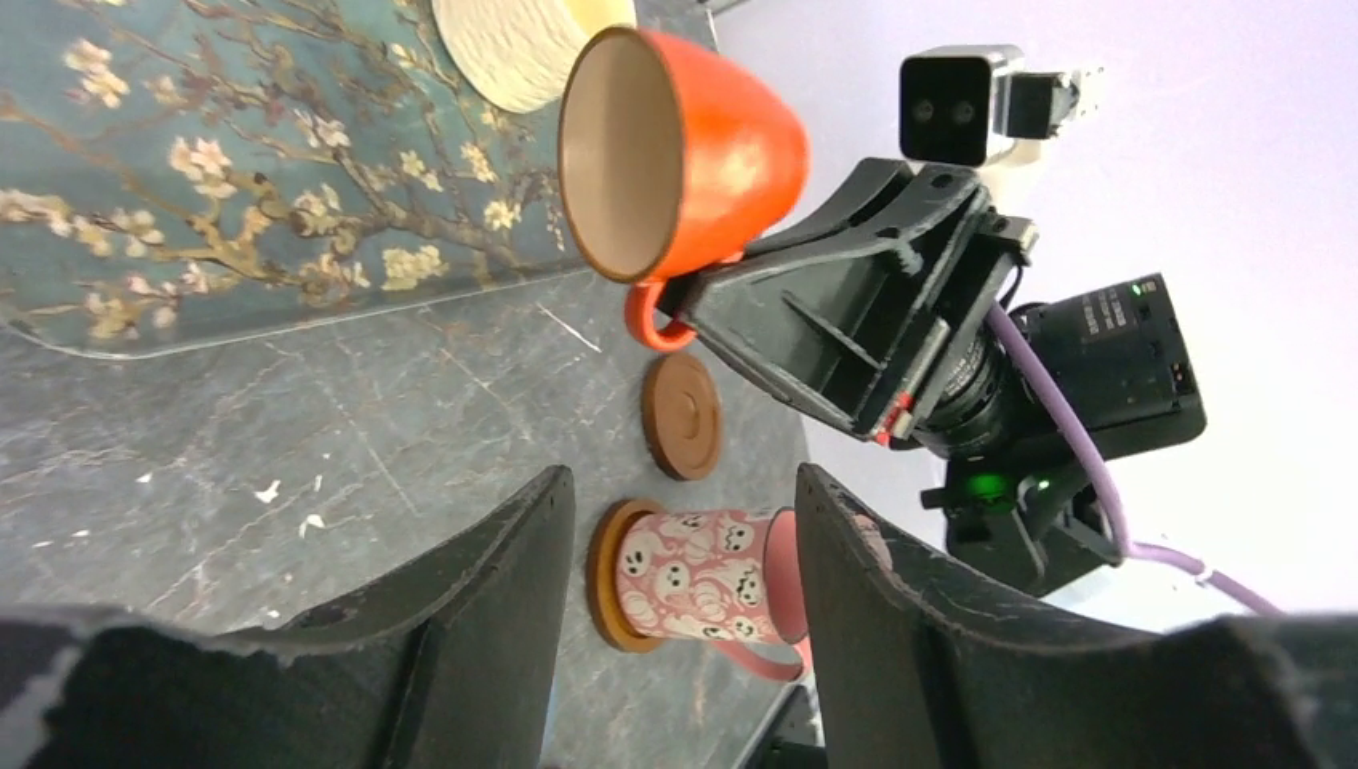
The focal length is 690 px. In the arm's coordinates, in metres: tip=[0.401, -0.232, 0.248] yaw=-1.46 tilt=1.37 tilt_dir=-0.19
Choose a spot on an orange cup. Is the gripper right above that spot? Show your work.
Orange cup: pixel (681, 144)
Where the gripper would land: (197, 542)
Offset right in the image ≈ -0.011 m, after correcting for the viewing angle (in raw pixels, the point is right of the landing spot)
Offset up in the image ≈ 0.075 m
Image right, in the arm's axes = (cos(yaw), sin(yaw)) = (cos(-1.46), sin(-1.46)) = (0.111, -0.994)
Image up, in the arm's axes = (-sin(yaw), cos(yaw)) = (0.994, 0.111)
Move = offset right * image right + offset up * image up = -0.011 * (0.111, -0.994) + 0.075 * (0.994, 0.111) = (0.073, 0.019) m
Target = tip + move = (0.401, -0.232) + (0.073, 0.019) = (0.474, -0.213) m
Length of the move = sqrt(0.073^2 + 0.019^2) = 0.075 m
Lined up (within 0.02 m)? 0.075 >= 0.02, so no
